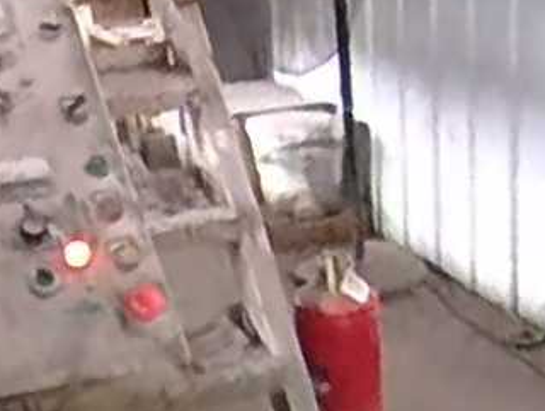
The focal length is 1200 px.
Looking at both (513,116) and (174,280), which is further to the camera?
(513,116)

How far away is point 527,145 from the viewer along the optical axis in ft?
9.451

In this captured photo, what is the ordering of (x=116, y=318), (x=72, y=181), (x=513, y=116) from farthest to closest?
1. (x=513, y=116)
2. (x=72, y=181)
3. (x=116, y=318)

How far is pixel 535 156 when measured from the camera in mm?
2848

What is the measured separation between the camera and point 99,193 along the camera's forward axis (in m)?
1.327

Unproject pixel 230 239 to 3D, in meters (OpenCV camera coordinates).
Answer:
(-0.071, 0.057, 2.030)

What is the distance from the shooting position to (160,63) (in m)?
2.164

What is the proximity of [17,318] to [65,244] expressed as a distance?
3.68 inches

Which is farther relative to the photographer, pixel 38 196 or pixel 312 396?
pixel 312 396

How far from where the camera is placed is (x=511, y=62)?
9.524 ft

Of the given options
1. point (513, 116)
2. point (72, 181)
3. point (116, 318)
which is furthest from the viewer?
point (513, 116)

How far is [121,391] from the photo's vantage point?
1.169 meters

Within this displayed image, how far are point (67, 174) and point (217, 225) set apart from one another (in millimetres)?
682

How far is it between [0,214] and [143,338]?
21.8cm

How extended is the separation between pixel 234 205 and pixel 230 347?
0.818 feet

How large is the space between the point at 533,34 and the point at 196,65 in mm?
981

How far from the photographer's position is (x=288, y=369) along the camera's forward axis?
1.934 m

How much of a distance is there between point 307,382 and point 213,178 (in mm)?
430

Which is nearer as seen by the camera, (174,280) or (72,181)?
(72,181)

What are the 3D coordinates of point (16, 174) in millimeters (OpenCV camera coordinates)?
(-282, -34, 1305)

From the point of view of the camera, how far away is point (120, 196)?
4.321 ft

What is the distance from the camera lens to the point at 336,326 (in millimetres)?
1924

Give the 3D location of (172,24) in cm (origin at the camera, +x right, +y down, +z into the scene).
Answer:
(-18.7, -33.9, 223.6)
